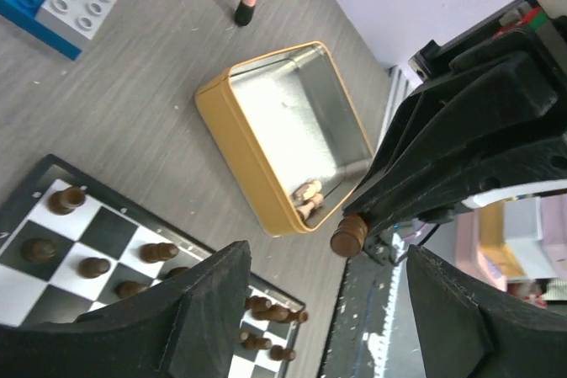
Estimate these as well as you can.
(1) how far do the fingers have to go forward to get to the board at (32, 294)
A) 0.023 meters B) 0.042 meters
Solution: A
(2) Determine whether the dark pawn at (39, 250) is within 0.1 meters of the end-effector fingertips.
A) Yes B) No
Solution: B
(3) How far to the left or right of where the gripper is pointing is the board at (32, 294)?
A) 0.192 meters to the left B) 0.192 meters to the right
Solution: A
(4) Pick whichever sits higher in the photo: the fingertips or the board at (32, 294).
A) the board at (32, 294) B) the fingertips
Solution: B
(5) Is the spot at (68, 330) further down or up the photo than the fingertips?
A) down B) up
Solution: A
